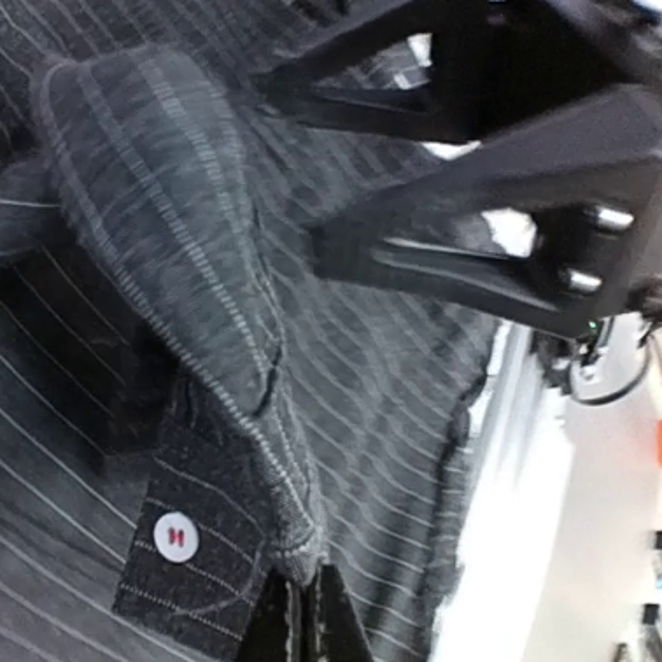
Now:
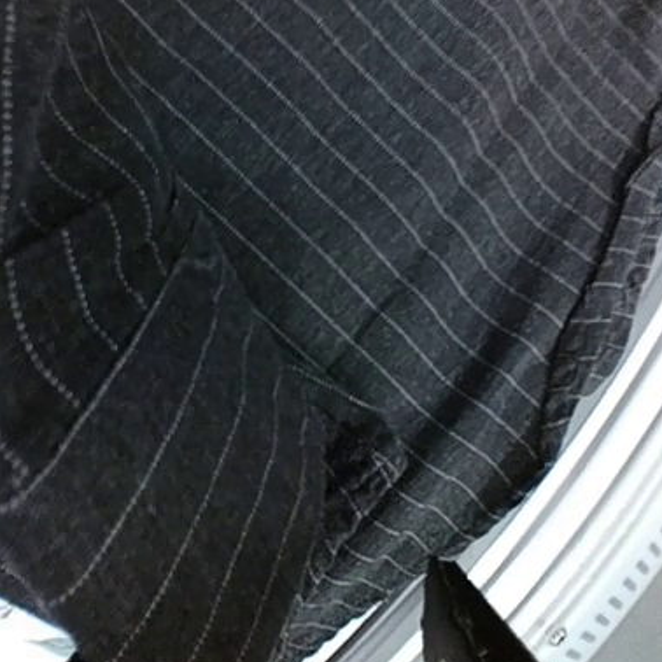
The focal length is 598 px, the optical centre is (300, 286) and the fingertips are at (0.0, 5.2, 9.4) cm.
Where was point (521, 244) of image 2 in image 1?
[385, 524]
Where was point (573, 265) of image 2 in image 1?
[419, 530]
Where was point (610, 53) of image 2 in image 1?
[425, 378]
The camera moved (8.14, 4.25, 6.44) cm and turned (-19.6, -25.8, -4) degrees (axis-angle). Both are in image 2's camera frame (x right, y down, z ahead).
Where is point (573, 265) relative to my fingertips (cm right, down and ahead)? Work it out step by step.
Same point in image 1: (419, 530)
Lens distortion: too large to triangulate
Estimated depth: about 17.6 cm
Right of the camera: about 8.6 cm
Down from the camera: about -0.7 cm
From the fingertips = (right, down, depth) - fingertips = (8.6, -0.7, 17.6) - (0.0, 5.2, 9.4) = (8.6, -5.9, 8.2) cm
Would the fingertips close on that exact spot? no
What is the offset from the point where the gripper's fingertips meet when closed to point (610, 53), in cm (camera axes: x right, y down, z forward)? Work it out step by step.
Same point in image 1: (425, 378)
Lens distortion: too large to triangulate
Estimated depth: about 18.0 cm
Right of the camera: about 10.9 cm
Down from the camera: about -8.2 cm
From the fingertips = (right, down, depth) - fingertips = (10.9, -8.2, 18.0) - (0.0, 5.2, 9.4) = (10.9, -13.4, 8.6) cm
Would the fingertips close on that exact spot? no
